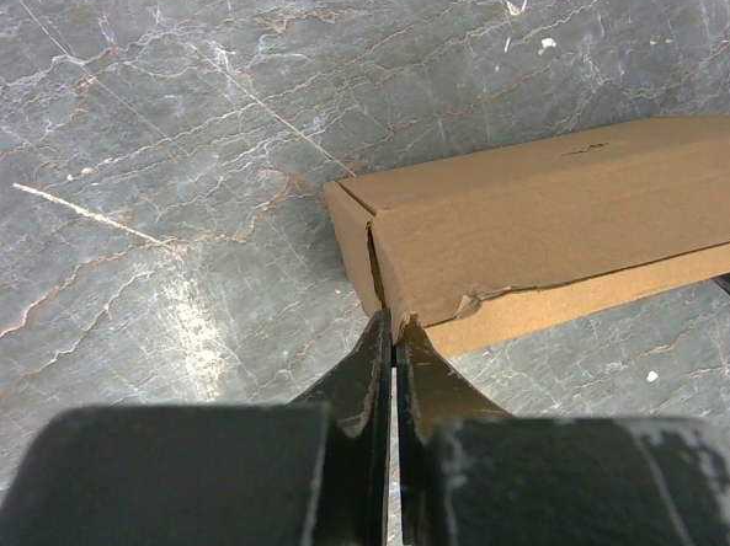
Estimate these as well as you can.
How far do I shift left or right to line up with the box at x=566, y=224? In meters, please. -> right by 0.061
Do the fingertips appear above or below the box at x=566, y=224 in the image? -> below
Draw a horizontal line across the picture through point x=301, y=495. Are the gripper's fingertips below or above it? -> above
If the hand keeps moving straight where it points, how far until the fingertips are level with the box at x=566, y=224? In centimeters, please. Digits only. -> 3.7
